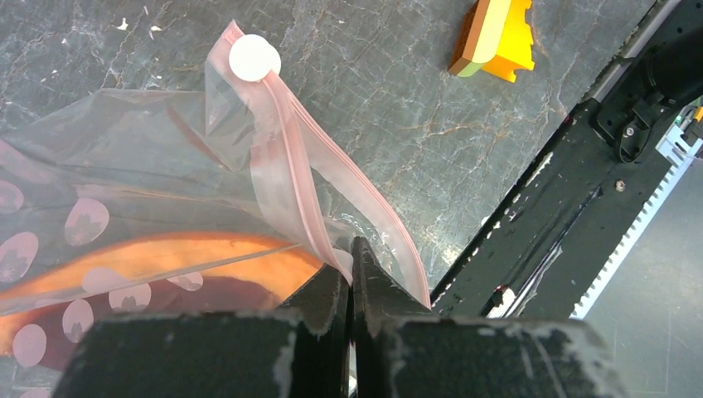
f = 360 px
Say whether the surface at 551,356 sits closer to the lens than the surface at 118,303 does. (Y/N)
Y
how much further back is the surface at 517,264 compared to the surface at 9,298
With the surface at 9,298 set to zero depth, the surface at 517,264 sits at 75 millimetres.
Distance of the surface at 182,105 from the lens?
The surface at 182,105 lies at roughly 301 millimetres from the camera.
